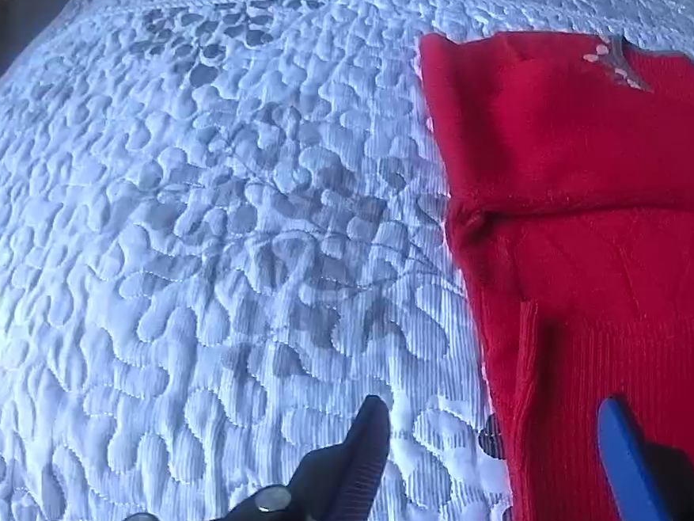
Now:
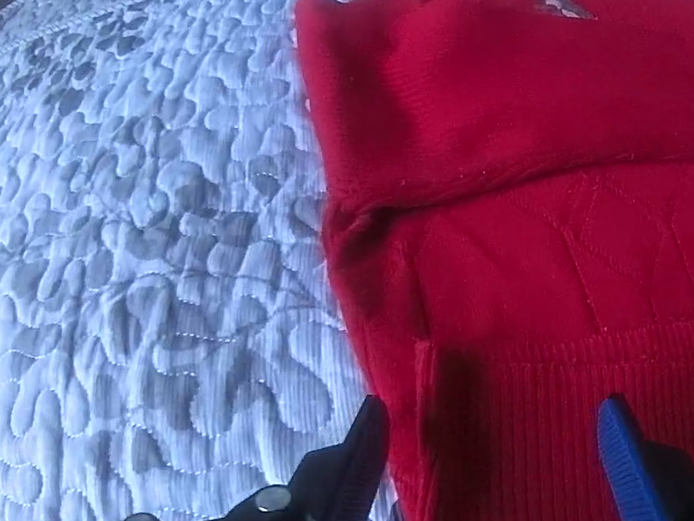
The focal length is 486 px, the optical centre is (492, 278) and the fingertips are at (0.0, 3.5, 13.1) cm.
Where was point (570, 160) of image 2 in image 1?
[626, 199]
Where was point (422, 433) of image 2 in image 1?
[523, 364]
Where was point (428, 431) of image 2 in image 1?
[523, 365]
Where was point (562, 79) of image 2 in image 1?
[625, 139]
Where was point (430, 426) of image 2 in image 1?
[525, 362]
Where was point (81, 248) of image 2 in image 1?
[223, 199]
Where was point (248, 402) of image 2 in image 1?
[381, 334]
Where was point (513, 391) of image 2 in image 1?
[580, 348]
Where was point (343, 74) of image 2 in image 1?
[460, 107]
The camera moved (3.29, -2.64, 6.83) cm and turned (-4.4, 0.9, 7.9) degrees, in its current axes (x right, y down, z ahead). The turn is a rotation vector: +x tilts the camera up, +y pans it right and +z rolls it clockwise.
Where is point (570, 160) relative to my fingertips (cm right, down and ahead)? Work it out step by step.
In image 1: (626, 199)
Lens distortion: too large to triangulate
Depth ≈ 20.8 cm
Right of the camera ≈ 3.5 cm
Down from the camera ≈ -5.2 cm
Offset = (right, down, depth) − fingertips = (3.5, -5.2, 20.8) − (0.0, 3.5, 13.1) = (3.5, -8.7, 7.7) cm
Between the fingers? no
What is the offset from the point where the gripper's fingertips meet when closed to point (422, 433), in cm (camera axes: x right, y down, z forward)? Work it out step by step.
In image 1: (523, 364)
Lens distortion: small
Without the rotation = (523, 364) rotated by (4.4, -0.9, -7.9) degrees = (524, 322)
Parallax in y = 322 − 433 = -111 px
Pixels from centre = 322 − 278 = 44 px
Depth = (focal length × move down − pixels from centre × move ahead) / parallax = (486 × (-2.64) − 44 × 6.83) / (-111) = (-1283.04 − 300.52) / (-111) = -1583.56 / (-111) = 14.3 cm
Right of the camera ≈ -2.1 cm
Down from the camera ≈ 4.7 cm
Offset = (right, down, depth) − fingertips = (-2.1, 4.7, 14.3) − (0.0, 3.5, 13.1) = (-2.1, 1.2, 1.2) cm
Between the fingers? maybe
